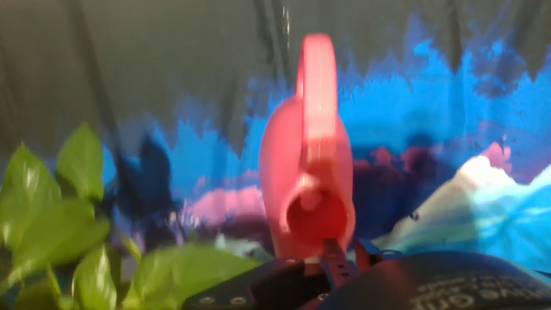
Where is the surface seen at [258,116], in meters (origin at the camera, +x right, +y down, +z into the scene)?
(-0.028, -0.050, 0.482)

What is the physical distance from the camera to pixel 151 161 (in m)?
0.496

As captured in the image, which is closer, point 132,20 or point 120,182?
point 132,20

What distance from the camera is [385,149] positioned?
0.487 m

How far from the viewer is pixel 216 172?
496 millimetres

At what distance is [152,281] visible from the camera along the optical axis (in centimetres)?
33.7

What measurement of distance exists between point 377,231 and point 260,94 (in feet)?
0.758

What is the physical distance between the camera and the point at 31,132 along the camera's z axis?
0.493 meters

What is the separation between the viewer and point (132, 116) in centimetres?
48.6

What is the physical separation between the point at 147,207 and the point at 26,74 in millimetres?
219

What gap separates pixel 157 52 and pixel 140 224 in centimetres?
22.0

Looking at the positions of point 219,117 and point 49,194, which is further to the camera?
point 219,117

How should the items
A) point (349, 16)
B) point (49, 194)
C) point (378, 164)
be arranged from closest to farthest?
1. point (49, 194)
2. point (349, 16)
3. point (378, 164)

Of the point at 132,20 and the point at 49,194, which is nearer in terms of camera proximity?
the point at 49,194

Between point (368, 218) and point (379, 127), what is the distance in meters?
0.117

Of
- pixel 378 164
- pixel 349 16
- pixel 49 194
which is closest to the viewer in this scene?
pixel 49 194

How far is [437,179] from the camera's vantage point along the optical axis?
49.2 centimetres

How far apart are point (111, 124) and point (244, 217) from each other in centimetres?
20.3

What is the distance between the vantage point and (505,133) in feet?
1.578

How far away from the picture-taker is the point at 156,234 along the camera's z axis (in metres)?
0.512

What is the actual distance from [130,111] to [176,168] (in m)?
0.089

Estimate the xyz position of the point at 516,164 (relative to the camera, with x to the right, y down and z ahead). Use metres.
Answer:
(0.293, 0.010, 0.488)

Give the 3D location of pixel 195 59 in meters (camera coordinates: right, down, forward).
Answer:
(-0.103, -0.117, 0.471)
